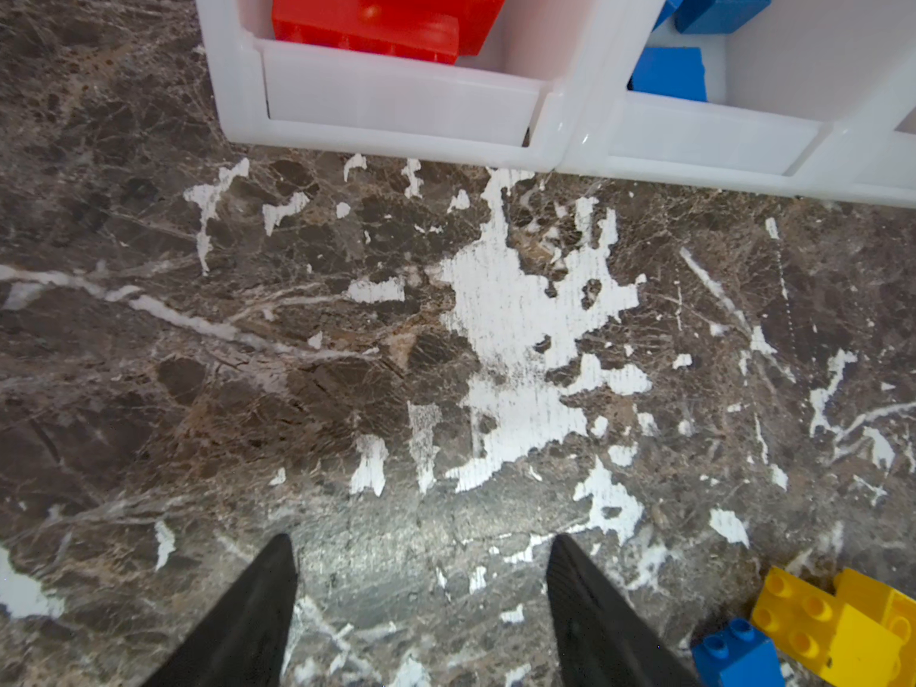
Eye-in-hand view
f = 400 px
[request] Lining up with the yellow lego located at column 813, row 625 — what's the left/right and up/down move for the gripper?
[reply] Right: 179 mm / down: 105 mm.
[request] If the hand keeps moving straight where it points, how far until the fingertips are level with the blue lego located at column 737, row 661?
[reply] 37 mm.
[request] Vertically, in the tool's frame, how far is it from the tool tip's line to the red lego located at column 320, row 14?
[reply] Up: 115 mm.
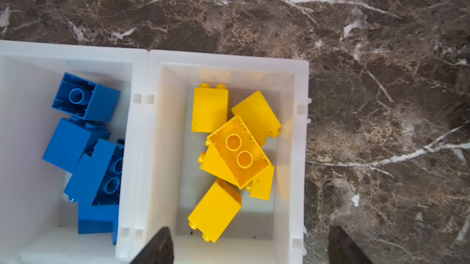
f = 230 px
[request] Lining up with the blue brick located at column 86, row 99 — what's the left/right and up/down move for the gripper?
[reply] Left: 144 mm / up: 2 mm.
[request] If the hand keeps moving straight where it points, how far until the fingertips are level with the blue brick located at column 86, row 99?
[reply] 128 mm.
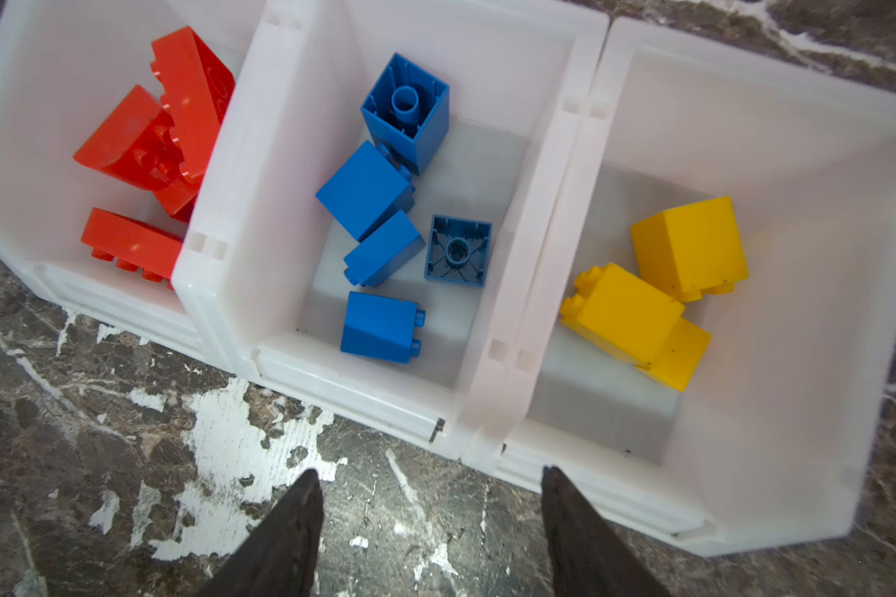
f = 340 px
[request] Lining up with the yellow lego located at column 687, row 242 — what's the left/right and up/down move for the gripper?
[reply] Right: 125 mm / up: 34 mm.
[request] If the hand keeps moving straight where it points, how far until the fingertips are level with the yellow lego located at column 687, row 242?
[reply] 93 mm.
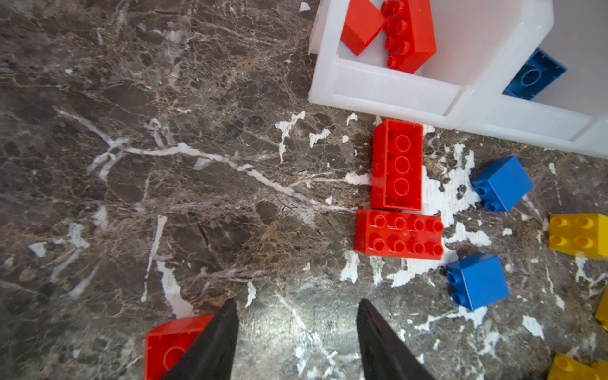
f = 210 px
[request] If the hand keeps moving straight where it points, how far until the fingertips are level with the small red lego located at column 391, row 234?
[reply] 69 mm.
